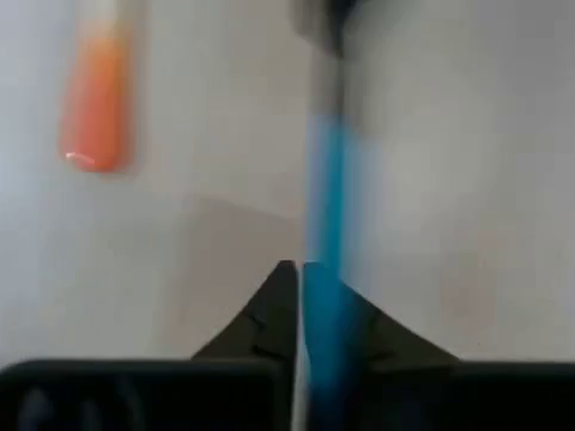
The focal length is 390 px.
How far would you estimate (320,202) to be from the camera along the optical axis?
0.127 m

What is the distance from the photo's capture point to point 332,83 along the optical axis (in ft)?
0.405

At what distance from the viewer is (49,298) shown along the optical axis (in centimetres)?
14.0

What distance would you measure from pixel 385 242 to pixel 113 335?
0.332ft

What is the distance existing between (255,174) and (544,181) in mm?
88

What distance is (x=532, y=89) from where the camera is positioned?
0.392 ft

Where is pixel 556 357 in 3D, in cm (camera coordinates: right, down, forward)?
(8.3, 4.4, 12.5)

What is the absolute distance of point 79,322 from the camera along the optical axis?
0.139 meters

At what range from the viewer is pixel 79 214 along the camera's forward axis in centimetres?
13.7

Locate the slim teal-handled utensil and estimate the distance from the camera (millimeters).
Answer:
(324, 204), 127 millimeters

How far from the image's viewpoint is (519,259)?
0.403 feet

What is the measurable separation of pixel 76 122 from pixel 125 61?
2.8 centimetres

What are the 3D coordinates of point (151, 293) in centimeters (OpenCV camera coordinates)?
(-4.8, 2.8, 13.6)

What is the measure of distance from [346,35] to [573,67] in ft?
0.220

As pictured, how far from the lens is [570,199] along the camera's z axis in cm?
12.1
